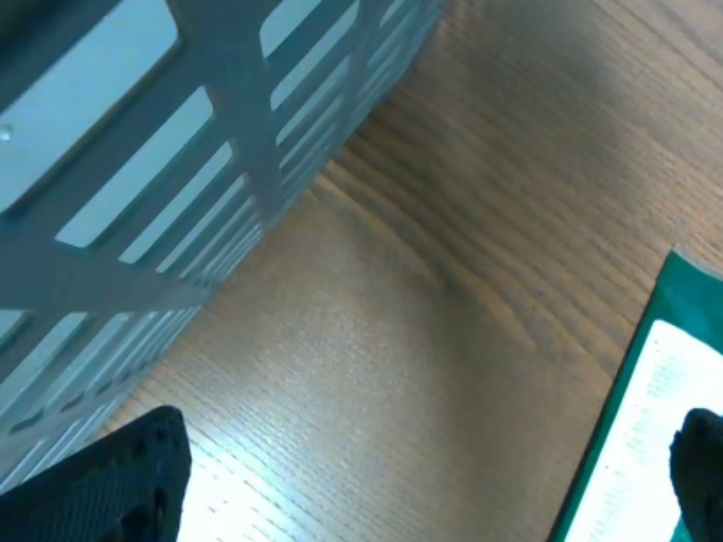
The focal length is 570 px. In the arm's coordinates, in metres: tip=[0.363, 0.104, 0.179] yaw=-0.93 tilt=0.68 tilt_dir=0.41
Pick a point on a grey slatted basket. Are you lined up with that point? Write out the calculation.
Grey slatted basket: pixel (64, 213)
Spot straight below the gripper: (350, 385)
Error right in the image ≈ -0.046 m
Error up in the image ≈ 0.028 m
Image right, in the arm's axes = (cos(yaw), sin(yaw)) = (cos(-0.93), sin(-0.93)) = (0.598, -0.802)
Image up, in the arm's axes = (-sin(yaw), cos(yaw)) = (0.802, 0.598)
Move = error right × image right + error up × image up = -0.046 × (0.598, -0.802) + 0.028 × (0.802, 0.598) = (-0.005, 0.054) m
Goal = tip + move = (0.363, 0.104) + (-0.005, 0.054) = (0.358, 0.158) m
Distance to move = √((-0.005)² + 0.054²) = 0.054 m
Lined up (within 0.02 m)? 0.054 ≥ 0.02, so no
